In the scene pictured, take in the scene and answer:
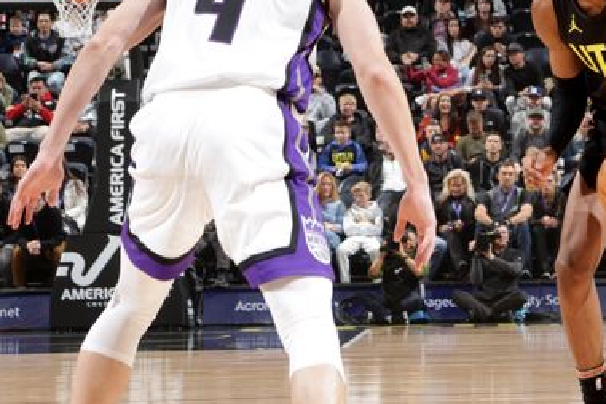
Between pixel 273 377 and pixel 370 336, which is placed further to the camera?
pixel 370 336

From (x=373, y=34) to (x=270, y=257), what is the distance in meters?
0.62

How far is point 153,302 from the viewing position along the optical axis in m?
4.18

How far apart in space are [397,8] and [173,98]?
14.5m

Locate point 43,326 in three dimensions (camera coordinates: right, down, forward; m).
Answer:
(-2.28, 1.09, 14.54)

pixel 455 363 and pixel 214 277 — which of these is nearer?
pixel 455 363

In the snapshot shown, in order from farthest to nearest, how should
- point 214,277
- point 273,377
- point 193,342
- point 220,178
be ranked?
1. point 214,277
2. point 193,342
3. point 273,377
4. point 220,178

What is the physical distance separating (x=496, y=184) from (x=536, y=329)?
105 inches

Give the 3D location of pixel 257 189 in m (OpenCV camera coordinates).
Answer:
(-0.11, -0.03, 3.86)

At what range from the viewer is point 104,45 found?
4093 millimetres

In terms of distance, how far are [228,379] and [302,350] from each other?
524 centimetres

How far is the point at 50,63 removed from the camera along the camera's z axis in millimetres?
17213

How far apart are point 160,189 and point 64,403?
416 centimetres

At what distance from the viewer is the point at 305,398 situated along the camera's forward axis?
3.83 m

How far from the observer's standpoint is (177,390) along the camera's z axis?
8458 mm

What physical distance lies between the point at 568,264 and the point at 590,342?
11.4 inches

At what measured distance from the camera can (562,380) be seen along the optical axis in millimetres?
8538

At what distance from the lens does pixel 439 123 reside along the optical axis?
16.3 metres

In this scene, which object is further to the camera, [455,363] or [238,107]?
[455,363]

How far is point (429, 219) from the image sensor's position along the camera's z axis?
154 inches

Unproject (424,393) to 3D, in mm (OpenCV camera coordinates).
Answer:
(599, 940, 7957)

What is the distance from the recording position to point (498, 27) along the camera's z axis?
17.4m

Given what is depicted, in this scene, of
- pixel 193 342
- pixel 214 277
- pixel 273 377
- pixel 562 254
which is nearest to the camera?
pixel 562 254
